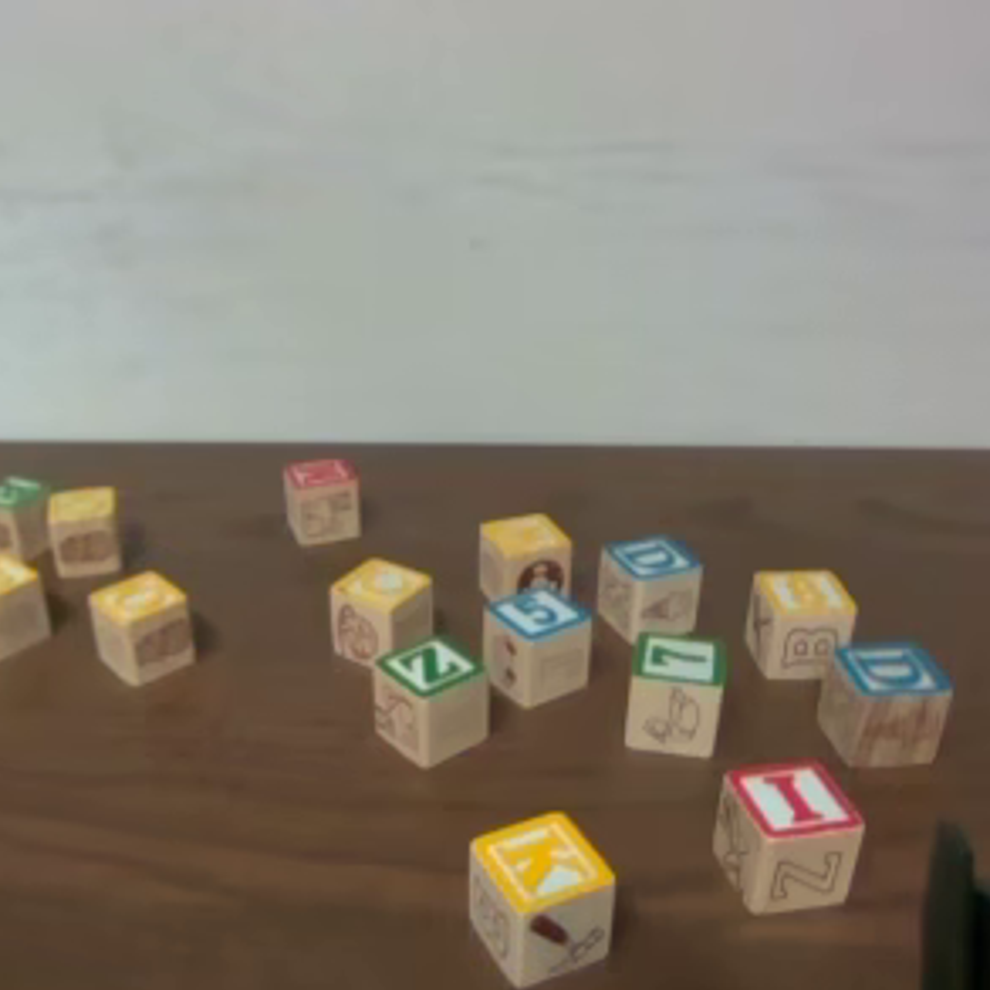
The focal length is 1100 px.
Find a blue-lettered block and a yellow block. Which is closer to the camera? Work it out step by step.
Blue-lettered block: pixel (890, 690), depth ≈ 35.8 cm
Yellow block: pixel (545, 863), depth ≈ 29.9 cm
Comparison: 29.9 < 35.8
Closer to the camera: yellow block
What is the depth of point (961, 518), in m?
0.521
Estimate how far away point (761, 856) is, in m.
0.310
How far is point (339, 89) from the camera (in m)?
0.540
